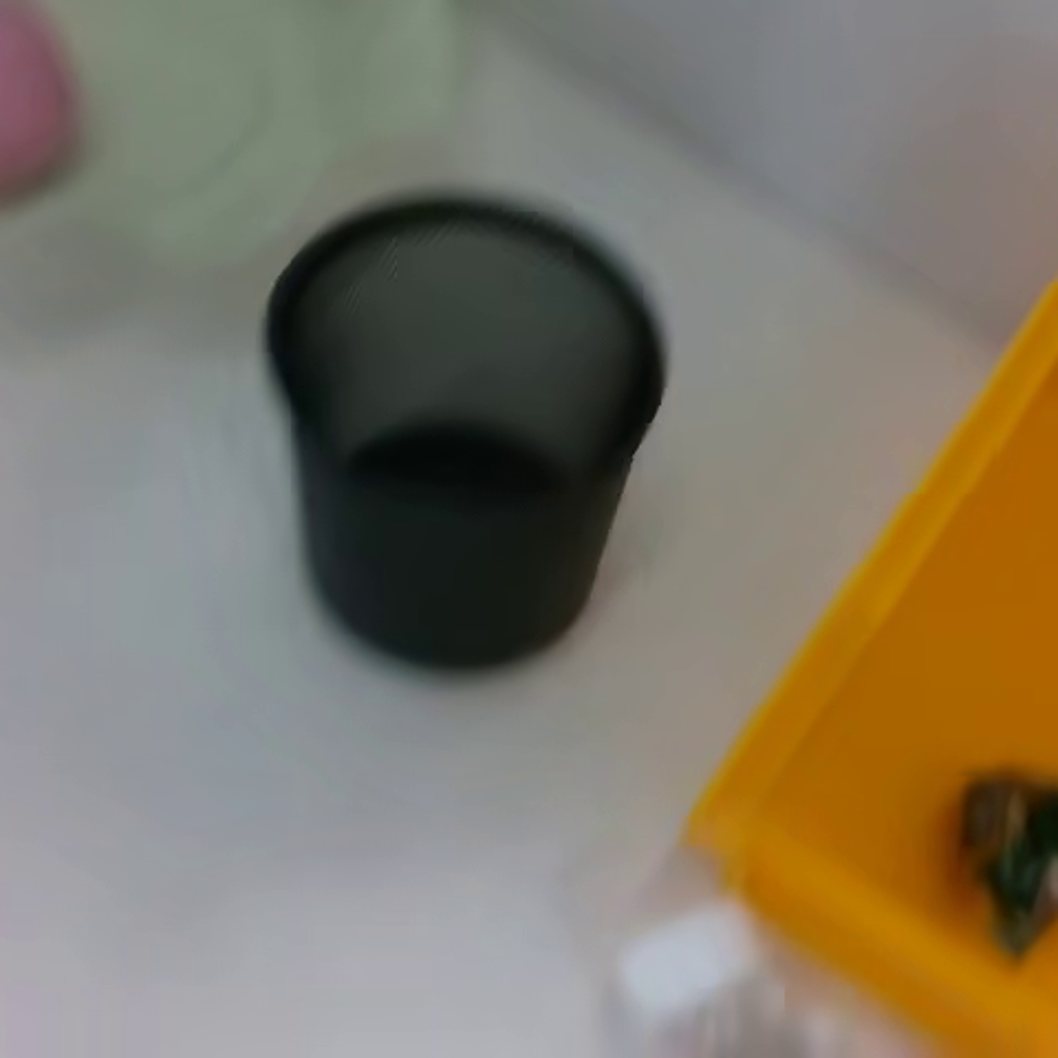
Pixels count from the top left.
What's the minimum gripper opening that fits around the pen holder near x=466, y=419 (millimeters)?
79
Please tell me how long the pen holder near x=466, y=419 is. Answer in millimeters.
115
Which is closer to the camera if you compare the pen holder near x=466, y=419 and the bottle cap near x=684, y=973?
bottle cap
